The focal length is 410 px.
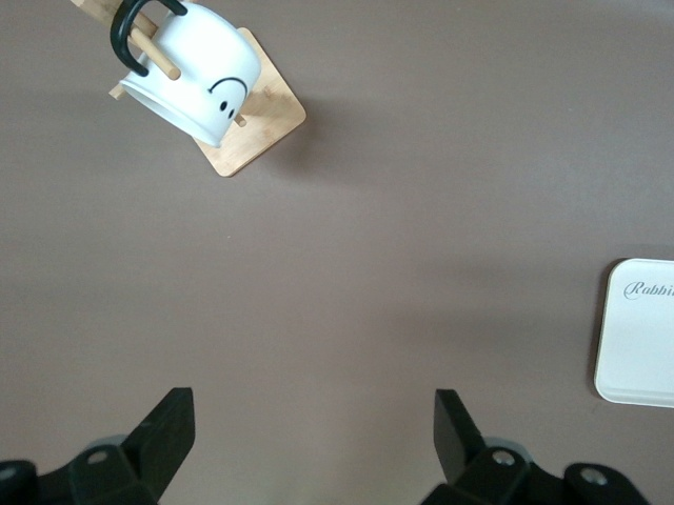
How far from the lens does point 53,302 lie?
668 mm

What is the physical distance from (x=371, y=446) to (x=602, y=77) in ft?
2.140

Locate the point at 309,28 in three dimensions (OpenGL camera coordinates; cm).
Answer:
(-4.6, 33.2, -59.0)

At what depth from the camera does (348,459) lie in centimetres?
66.4

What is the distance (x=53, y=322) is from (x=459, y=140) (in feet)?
2.340

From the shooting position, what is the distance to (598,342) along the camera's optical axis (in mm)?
614

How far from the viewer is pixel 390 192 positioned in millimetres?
610

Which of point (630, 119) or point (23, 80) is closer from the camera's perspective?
point (630, 119)

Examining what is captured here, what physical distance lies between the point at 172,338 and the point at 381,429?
370mm

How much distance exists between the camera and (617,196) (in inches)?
23.13

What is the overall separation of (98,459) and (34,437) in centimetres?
80.0

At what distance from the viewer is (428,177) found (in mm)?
604

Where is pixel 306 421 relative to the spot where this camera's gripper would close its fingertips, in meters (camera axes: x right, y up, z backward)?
(-0.044, -0.205, -0.497)

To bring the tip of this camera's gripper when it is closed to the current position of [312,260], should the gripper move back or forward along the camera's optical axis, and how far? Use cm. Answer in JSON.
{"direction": "forward", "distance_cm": 46.6}

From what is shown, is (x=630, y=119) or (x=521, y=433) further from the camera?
(x=521, y=433)

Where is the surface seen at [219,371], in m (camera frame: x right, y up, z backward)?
(-0.196, -0.187, -0.662)

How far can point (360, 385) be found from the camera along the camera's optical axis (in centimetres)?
64.8

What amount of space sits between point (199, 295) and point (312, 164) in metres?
0.273

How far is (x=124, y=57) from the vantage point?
30.2 cm

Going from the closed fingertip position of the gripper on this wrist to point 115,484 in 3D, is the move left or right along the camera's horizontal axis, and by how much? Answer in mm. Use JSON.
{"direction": "left", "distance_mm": 41}

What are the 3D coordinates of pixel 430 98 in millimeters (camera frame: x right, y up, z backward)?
(130, 230, -590)

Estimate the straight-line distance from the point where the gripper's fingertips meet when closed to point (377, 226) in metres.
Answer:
0.470

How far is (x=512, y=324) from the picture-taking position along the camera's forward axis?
2.034 feet

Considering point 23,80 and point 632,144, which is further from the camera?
point 23,80

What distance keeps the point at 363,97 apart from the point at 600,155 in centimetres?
35.2
